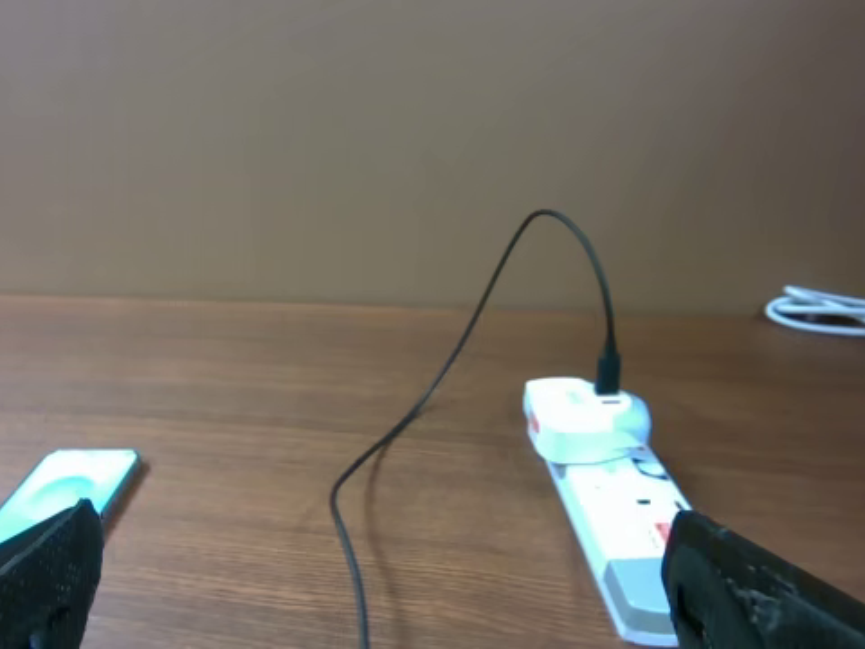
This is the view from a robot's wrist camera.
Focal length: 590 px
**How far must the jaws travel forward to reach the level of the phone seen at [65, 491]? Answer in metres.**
0.220 m

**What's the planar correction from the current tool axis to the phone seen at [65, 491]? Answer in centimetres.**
Left 20.5 cm and down 18.0 cm

